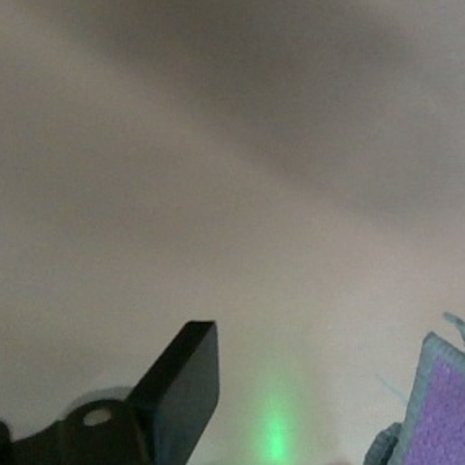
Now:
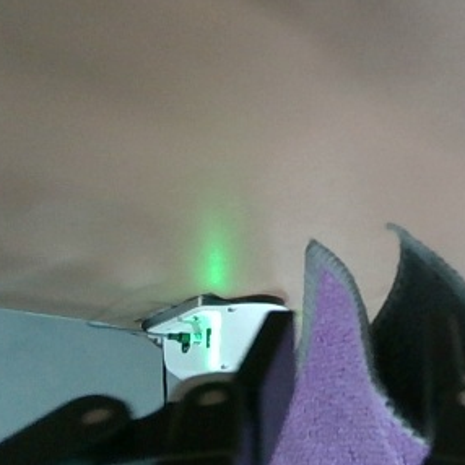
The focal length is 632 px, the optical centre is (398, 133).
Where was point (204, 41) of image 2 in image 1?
[255, 192]
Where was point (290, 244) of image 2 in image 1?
[353, 407]
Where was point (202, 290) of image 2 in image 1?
out of view
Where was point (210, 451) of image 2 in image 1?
on the gripper
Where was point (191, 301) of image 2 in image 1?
out of view
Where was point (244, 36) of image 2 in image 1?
[293, 183]
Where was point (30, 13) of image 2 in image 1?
[97, 178]
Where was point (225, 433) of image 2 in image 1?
on the gripper
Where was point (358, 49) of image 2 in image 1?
[403, 187]
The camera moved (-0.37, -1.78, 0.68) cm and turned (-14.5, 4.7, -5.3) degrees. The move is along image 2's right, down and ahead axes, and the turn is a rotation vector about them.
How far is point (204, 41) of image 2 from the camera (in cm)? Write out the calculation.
Same point in image 1: (255, 192)
Lens distortion: small
With the camera's turn undone = (255, 192) rotated by (14.5, -4.7, 5.3) degrees = (200, 14)
Disparity in y = 14 - 41 = -27 px
Pixels from centre = 14 - 133 = -119 px
Depth = (focal length * move down - pixels from centre * move ahead) / disparity = (632 * (-1.78) - (-119) * 0.68) / (-27) = (-1124.96 - (-80.92)) / (-27) = -1044.04 / (-27) = 38.7 cm
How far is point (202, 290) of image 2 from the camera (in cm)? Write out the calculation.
Same point in image 1: out of view, so can't triangulate
Depth ~ 82.6 cm
